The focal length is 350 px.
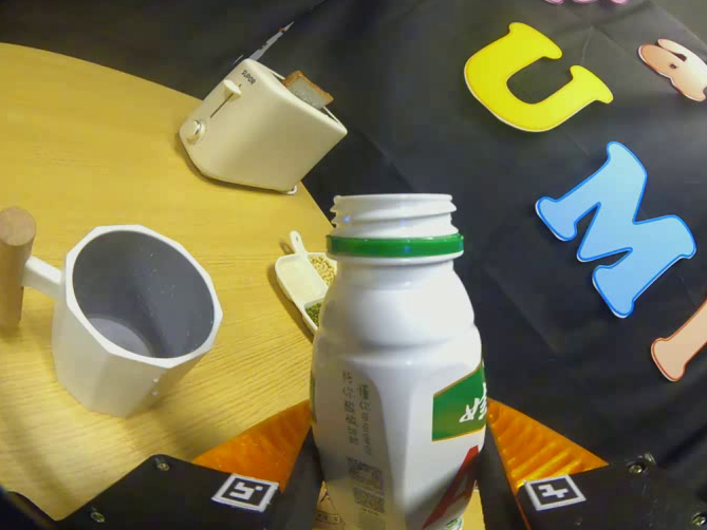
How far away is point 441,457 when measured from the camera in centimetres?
8.4

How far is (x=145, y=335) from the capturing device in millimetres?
176

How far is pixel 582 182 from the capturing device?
1.745ft

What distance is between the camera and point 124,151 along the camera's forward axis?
0.311 metres

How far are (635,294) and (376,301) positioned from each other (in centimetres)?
69.0

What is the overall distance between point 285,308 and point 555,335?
526 millimetres

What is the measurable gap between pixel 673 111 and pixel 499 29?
44.2cm

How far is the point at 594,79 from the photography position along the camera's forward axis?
0.484 m

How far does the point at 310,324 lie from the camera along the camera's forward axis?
34.6 centimetres

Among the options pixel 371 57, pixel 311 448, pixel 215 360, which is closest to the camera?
pixel 311 448

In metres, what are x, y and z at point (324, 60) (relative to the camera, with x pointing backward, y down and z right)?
(-0.691, -0.555, -0.088)

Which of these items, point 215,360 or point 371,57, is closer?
point 215,360

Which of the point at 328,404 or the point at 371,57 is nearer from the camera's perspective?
the point at 328,404

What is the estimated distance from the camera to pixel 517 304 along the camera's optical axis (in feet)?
1.989

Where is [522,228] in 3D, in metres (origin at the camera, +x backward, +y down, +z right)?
(-0.588, -0.079, 0.313)

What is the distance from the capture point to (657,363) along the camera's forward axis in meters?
0.494

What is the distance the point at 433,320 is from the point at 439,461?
0.169 ft
